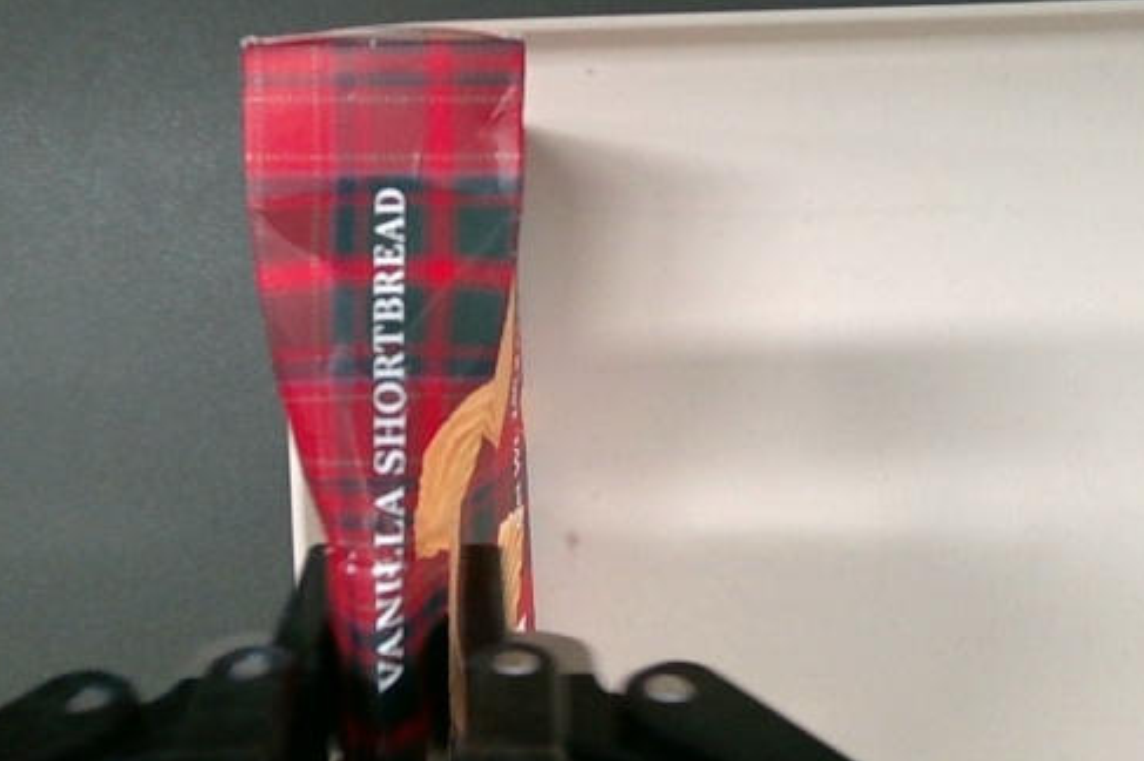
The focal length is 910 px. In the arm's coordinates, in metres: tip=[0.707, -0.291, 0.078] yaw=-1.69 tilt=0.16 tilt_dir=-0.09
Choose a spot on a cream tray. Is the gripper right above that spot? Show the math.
Cream tray: at (858, 398)
Spot straight below the gripper: (399, 583)
Offset right in the picture ≈ 0.112 m
Offset up in the picture ≈ 0.023 m
Picture right, in the arm's axes = (cos(yaw), sin(yaw)) = (cos(-1.69), sin(-1.69)) = (-0.119, -0.993)
Picture up, in the arm's axes = (-sin(yaw), cos(yaw)) = (0.993, -0.119)
Move = offset right × picture right + offset up × picture up = 0.112 × (-0.119, -0.993) + 0.023 × (0.993, -0.119) = (0.010, -0.114) m
New position = tip + move = (0.707, -0.291) + (0.010, -0.114) = (0.717, -0.405) m
Distance to move = √(0.010² + (-0.114)²) = 0.114 m
Lined up (within 0.02 m)? 0.114 ≥ 0.02, so no
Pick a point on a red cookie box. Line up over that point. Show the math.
Red cookie box: at (391, 353)
Spot straight below the gripper: (399, 583)
Offset right in the picture ≈ 0.002 m
Offset up in the picture ≈ 0.045 m
Picture right, in the arm's axes = (cos(yaw), sin(yaw)) = (cos(-1.69), sin(-1.69)) = (-0.119, -0.993)
Picture up, in the arm's axes = (-sin(yaw), cos(yaw)) = (0.993, -0.119)
Move = offset right × picture right + offset up × picture up = 0.002 × (-0.119, -0.993) + 0.045 × (0.993, -0.119) = (0.044, -0.007) m
New position = tip + move = (0.707, -0.291) + (0.044, -0.007) = (0.751, -0.298) m
Distance to move = √(0.044² + (-0.007)²) = 0.045 m
Lined up before the move (within 0.02 m)? 0.045 ≥ 0.02, so no
